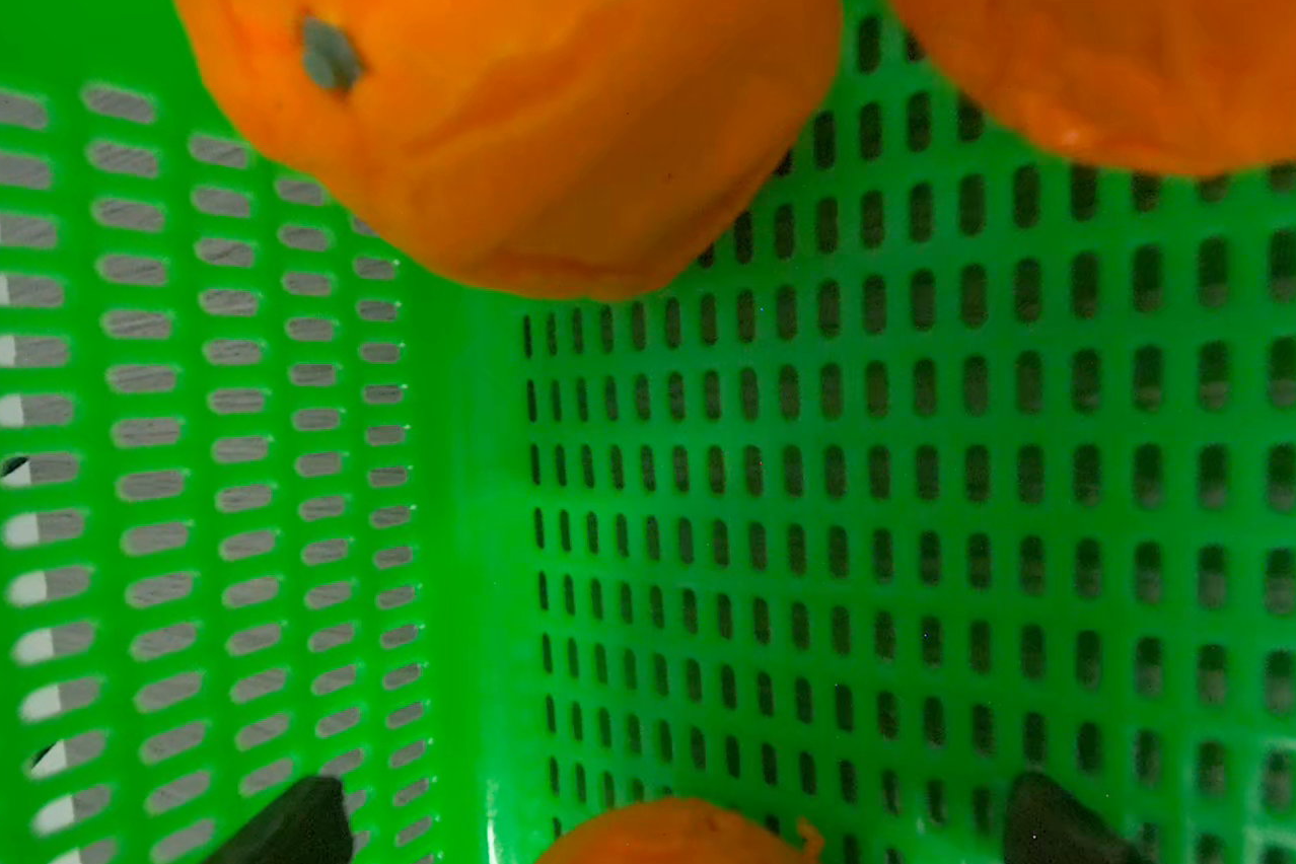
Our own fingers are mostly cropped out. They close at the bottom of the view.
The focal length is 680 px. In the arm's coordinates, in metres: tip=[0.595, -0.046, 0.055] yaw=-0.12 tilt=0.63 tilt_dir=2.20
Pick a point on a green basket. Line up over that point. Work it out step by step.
Green basket: at (1117, 480)
Spot straight below the gripper: (659, 817)
Offset right in the image ≈ 0.056 m
Offset up in the image ≈ 0.045 m
Image right, in the arm's axes = (cos(yaw), sin(yaw)) = (cos(-0.12), sin(-0.12)) = (0.993, -0.120)
Image up, in the arm's axes = (-sin(yaw), cos(yaw)) = (0.120, 0.993)
Move = offset right · image right + offset up · image up = 0.056 · (0.993, -0.120) + 0.045 · (0.120, 0.993) = (0.061, 0.038) m
Target = tip + move = (0.595, -0.046) + (0.061, 0.038) = (0.656, -0.008) m
Distance to move = √(0.061² + 0.038²) = 0.072 m
Lined up already (within 0.02 m)? 0.072 ≥ 0.02, so no
